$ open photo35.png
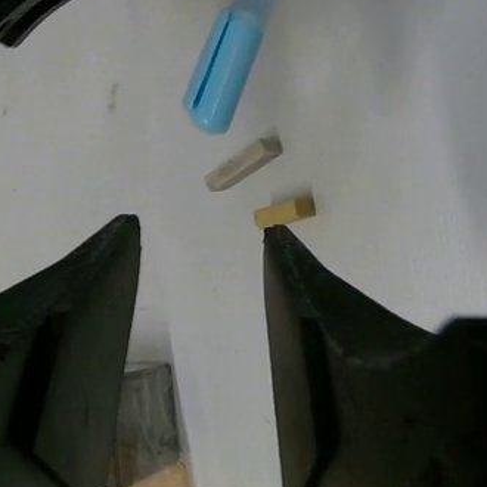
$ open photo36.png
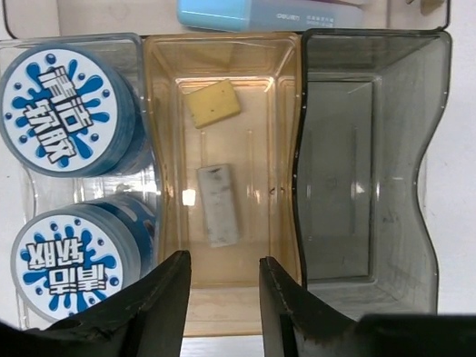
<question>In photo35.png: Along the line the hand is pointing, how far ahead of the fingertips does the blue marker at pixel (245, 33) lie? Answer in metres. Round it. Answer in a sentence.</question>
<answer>The approach-axis offset between the TCP and the blue marker at pixel (245, 33) is 0.08 m.</answer>
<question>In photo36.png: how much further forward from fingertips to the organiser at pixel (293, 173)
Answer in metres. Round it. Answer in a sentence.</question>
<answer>The fingertips would draw level with the organiser at pixel (293, 173) after a forward move of 0.07 m.</answer>
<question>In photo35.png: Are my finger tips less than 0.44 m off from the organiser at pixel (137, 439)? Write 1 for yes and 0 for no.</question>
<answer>1</answer>
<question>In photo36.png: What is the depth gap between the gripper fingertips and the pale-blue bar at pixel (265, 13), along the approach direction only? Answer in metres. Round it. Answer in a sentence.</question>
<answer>Only counting the approach direction, the pale-blue bar at pixel (265, 13) is forward of the fingertip plane by 0.16 m.</answer>
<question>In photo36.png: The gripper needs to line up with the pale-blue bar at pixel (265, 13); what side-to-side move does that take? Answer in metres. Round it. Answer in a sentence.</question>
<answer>The lateral move that lines the hand up with the pale-blue bar at pixel (265, 13) is 0.02 m to the right.</answer>
